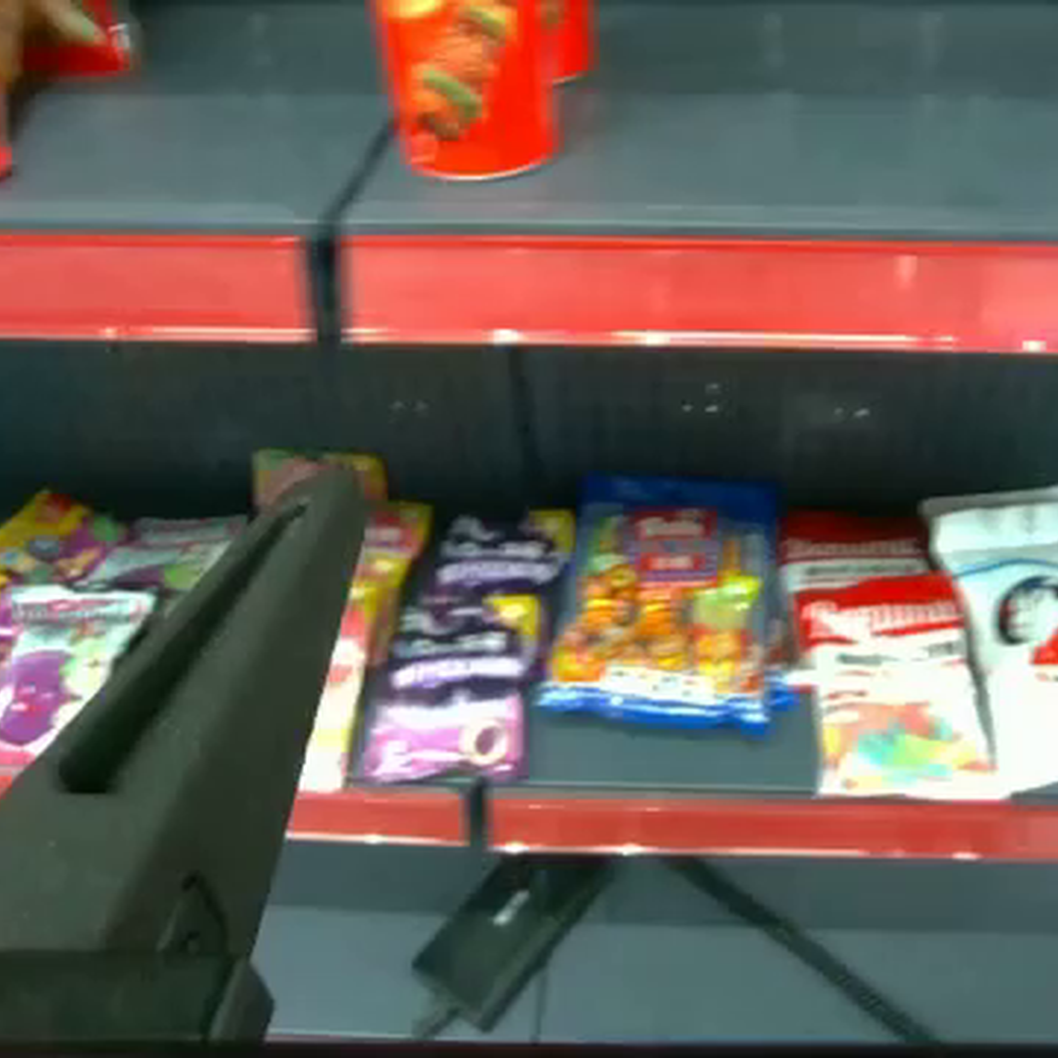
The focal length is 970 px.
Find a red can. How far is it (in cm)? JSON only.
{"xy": [477, 86], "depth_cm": 37.3}
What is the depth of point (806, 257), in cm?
36.0
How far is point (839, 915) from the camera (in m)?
0.981
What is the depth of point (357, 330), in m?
0.375
